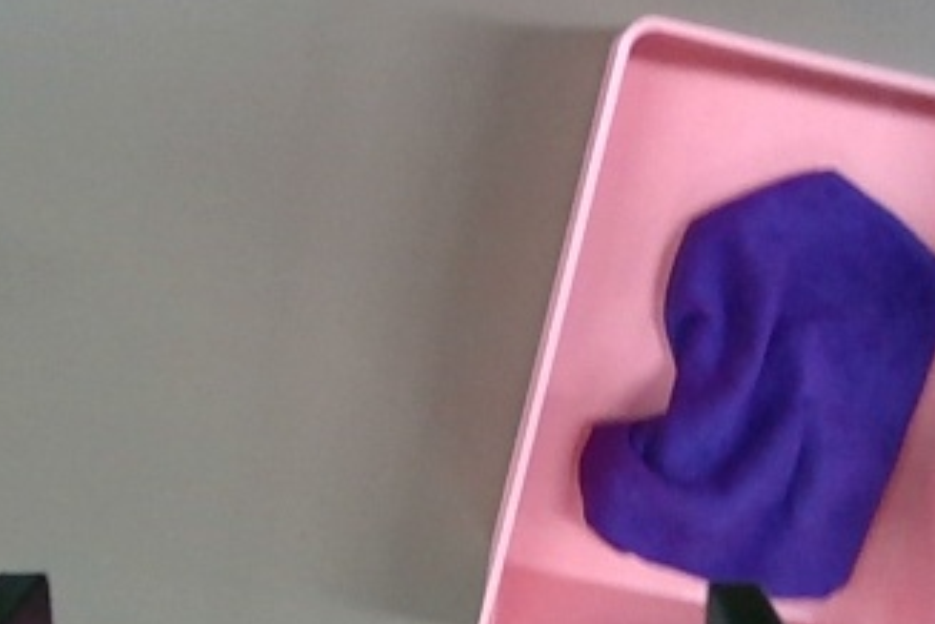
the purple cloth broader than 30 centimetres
nope

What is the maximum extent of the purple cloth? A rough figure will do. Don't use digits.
twenty-two centimetres

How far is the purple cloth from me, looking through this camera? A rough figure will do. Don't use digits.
fifty-seven centimetres

